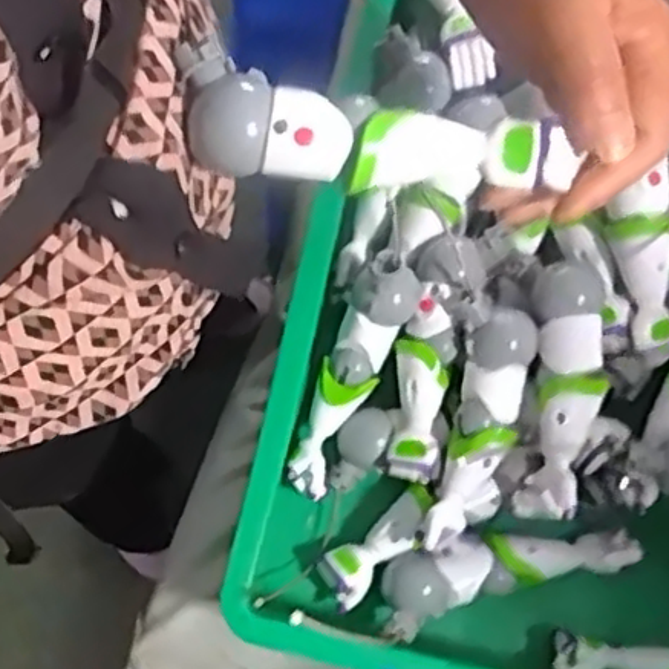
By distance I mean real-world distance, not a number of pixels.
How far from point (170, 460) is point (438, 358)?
30.32 inches

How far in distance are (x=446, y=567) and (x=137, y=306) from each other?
25.2 cm

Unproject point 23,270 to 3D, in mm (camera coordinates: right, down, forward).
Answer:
(-115, -24, 313)

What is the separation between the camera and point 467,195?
0.538 meters

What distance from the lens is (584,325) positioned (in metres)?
0.510

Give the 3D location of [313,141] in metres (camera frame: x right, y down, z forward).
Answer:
(-0.011, -0.071, 0.343)

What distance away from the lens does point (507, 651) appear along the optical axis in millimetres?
539

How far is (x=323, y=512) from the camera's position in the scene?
54.6 cm

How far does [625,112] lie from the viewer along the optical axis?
0.361m

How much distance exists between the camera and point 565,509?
0.503 m

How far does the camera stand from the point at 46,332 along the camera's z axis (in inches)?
13.00

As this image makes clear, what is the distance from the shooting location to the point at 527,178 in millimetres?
361

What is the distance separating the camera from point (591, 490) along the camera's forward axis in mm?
545

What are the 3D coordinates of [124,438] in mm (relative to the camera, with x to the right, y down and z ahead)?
(-296, 147, 1201)
